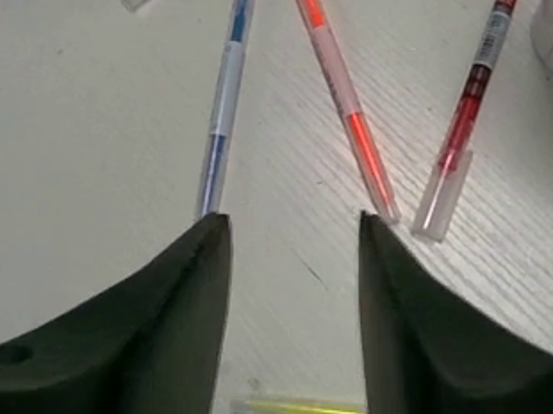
<question>The yellow pen at 305,411 is how far from the camera?</question>
<answer>294 millimeters</answer>
<question>What is the true 3D distance from the yellow pen at 305,411 to the red pen at 475,97?</question>
<answer>156 millimeters</answer>
<question>What's the distance from my viewpoint to the spot at pixel 305,118?</question>
<answer>328 millimeters</answer>
<question>Which one's nearer, the orange pen at 339,81 or the spot at pixel 209,316?</question>
<answer>the spot at pixel 209,316</answer>
<question>Estimate the distance that separates the spot at pixel 487,216 and the orange pen at 339,81.</question>
<answer>92 millimeters</answer>
